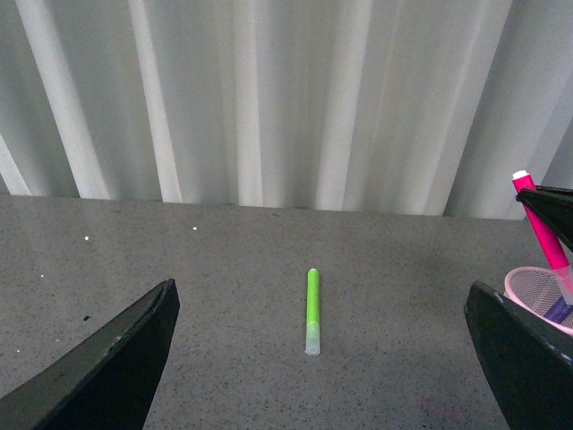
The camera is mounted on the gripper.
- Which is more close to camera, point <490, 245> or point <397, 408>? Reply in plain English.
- Out of point <490, 245> and point <397, 408>, closest to the camera is point <397, 408>.
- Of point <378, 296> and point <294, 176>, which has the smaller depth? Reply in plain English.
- Measured from the camera, the closer of point <378, 296> and point <294, 176> is point <378, 296>.
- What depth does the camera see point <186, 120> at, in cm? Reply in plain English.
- The distance from the camera to point <186, 120> is 60.4 centimetres.
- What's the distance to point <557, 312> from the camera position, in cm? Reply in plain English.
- Relative to the camera, point <557, 312> sits at a depth of 36.1 centimetres.
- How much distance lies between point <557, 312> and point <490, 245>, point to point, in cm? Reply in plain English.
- Going straight from point <557, 312> to point <490, 245> covers 25.0 centimetres.
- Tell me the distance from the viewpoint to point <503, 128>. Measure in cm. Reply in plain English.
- The z-distance from the camera to point <503, 128> is 59.7 centimetres.
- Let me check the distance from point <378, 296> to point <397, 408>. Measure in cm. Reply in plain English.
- Point <378, 296> and point <397, 408> sit about 15.9 centimetres from each other.
